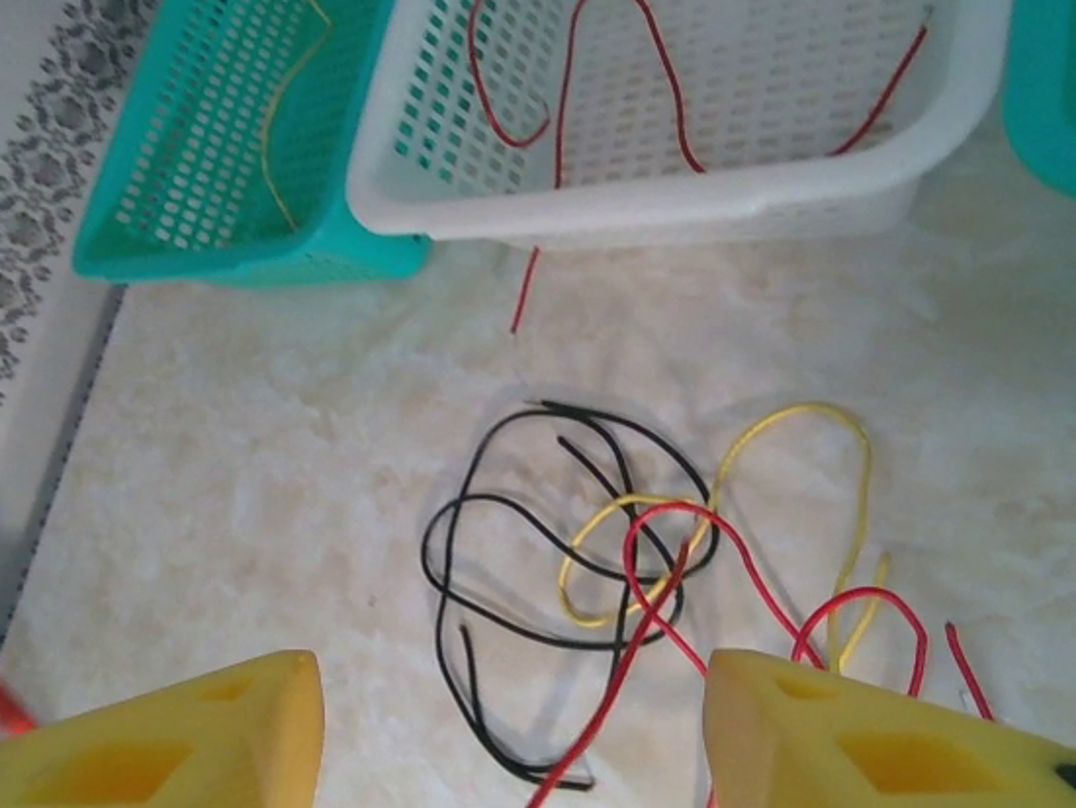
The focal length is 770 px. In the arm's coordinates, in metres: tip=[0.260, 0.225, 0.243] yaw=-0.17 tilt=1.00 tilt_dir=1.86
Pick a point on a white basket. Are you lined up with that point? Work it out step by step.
White basket: pixel (666, 208)
Where the gripper would land if lowered vertically: (880, 708)
Error right in the image ≈ -0.020 m
Error up in the image ≈ 0.156 m
Image right, in the arm's axes = (cos(yaw), sin(yaw)) = (cos(-0.17), sin(-0.17)) = (0.986, -0.169)
Image up, in the arm's axes = (-sin(yaw), cos(yaw)) = (0.169, 0.986)
Move = error right · image right + error up · image up = -0.020 · (0.986, -0.169) + 0.156 · (0.169, 0.986) = (0.007, 0.157) m
Target = tip + move = (0.260, 0.225) + (0.007, 0.157) = (0.267, 0.382) m
Length of the move = √(0.007² + 0.157²) = 0.157 m
Lined up (within 0.02 m)? 0.157 ≥ 0.02, so no
